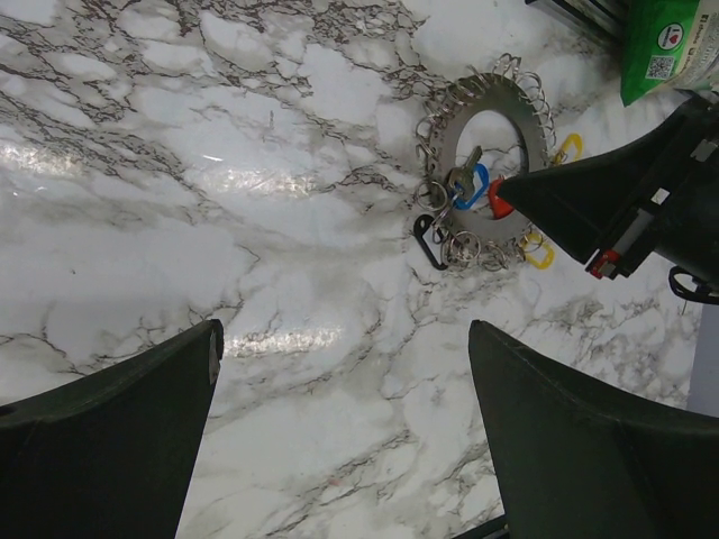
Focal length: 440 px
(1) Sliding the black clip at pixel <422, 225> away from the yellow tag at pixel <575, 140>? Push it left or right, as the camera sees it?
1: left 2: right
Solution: 1: left
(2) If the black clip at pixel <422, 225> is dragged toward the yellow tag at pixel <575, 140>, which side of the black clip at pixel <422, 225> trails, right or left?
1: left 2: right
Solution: 1: left
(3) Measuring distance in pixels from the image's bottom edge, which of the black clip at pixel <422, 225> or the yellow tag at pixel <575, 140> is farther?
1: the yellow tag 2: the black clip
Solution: 1: the yellow tag
